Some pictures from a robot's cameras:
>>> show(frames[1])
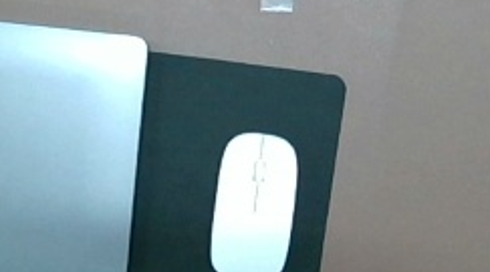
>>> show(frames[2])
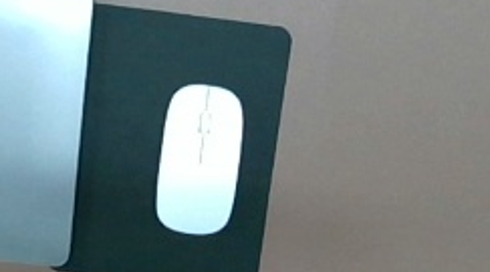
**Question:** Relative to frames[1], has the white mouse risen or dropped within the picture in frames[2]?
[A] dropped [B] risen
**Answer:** [B]

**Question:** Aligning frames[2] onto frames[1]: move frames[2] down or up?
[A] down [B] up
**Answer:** [A]

